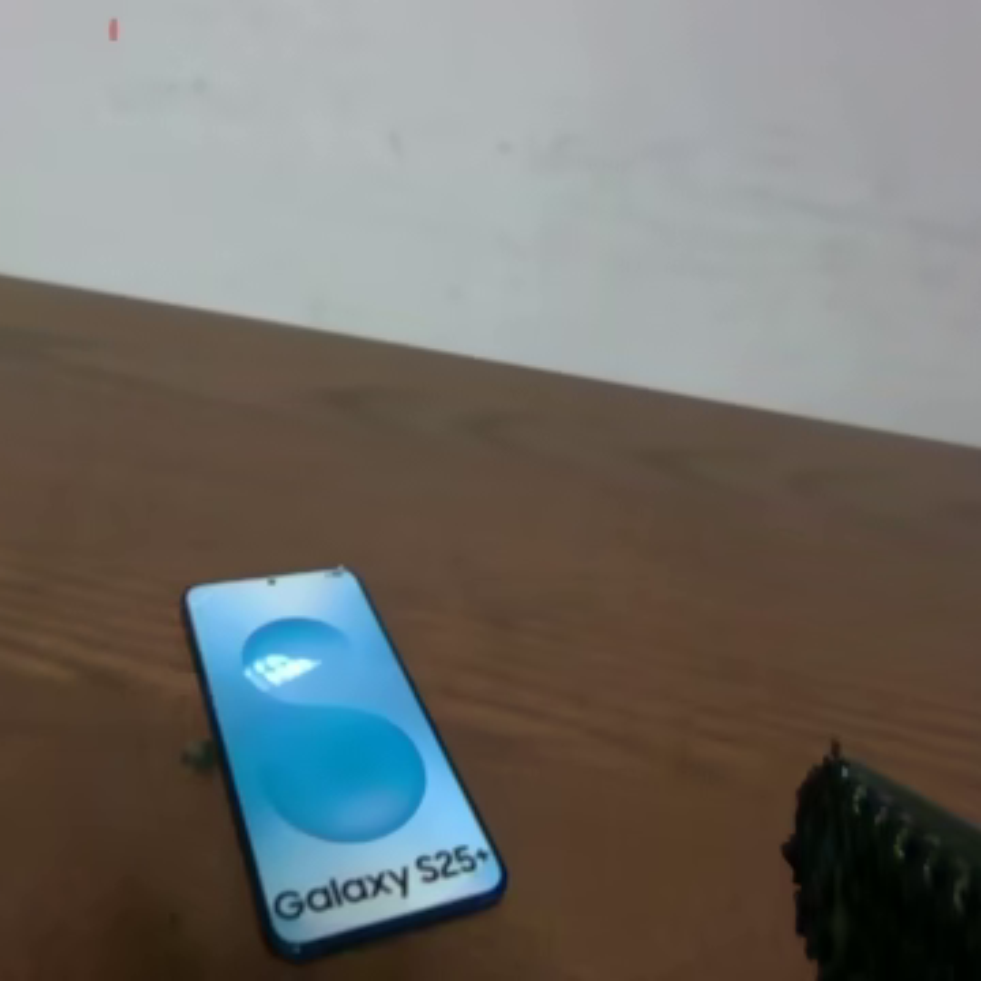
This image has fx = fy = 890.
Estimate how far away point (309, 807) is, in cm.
27.7
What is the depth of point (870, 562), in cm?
47.9
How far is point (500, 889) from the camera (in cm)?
26.4
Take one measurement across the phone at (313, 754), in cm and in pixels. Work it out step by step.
Real size ≈ 7.3 cm
Edge pixels: (227, 779), (429, 721)
Size in pixels = √((429 - 227)² + (779 - 721)²) = 210 px
